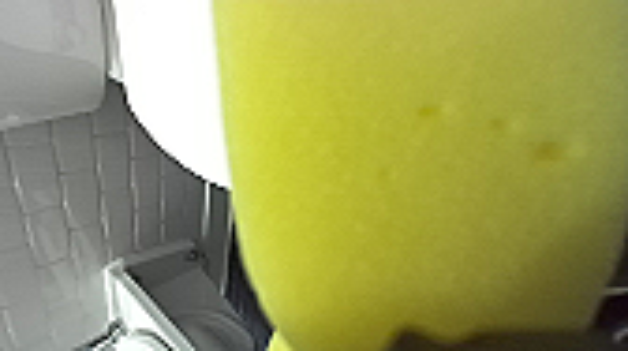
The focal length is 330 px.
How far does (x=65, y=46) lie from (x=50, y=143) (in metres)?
0.262

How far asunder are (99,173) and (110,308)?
0.426m

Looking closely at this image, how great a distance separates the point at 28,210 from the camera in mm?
689

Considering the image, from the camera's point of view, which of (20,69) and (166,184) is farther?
(166,184)

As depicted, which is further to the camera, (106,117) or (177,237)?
(177,237)

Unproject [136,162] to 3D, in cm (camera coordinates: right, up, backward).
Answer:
(-43.2, 4.1, -83.4)

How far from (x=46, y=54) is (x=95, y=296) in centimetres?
68.4

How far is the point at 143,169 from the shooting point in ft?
2.822

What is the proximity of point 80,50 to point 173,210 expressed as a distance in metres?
0.573

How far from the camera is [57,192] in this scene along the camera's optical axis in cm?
72.0

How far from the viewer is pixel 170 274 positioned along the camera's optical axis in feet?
3.405

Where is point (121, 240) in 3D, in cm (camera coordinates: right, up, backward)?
(-50.4, -17.2, -89.4)

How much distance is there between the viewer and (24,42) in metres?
0.471

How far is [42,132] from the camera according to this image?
65.0 cm

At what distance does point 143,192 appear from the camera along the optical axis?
889 millimetres

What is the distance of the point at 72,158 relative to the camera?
2.340 ft
